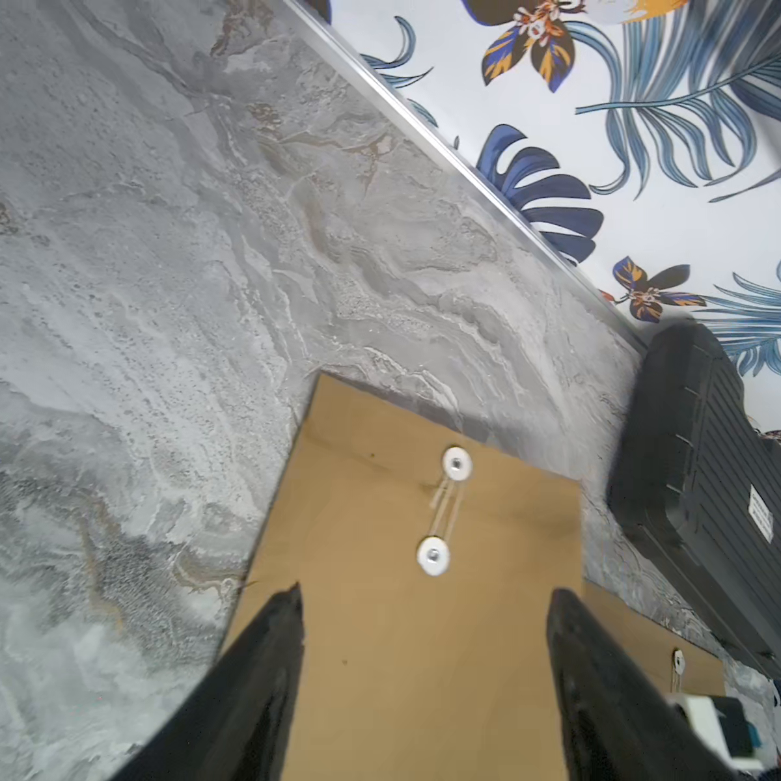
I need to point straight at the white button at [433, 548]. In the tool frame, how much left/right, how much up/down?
right by 0.5 cm; down by 17.1 cm
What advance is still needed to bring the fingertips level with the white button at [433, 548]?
17.2 cm
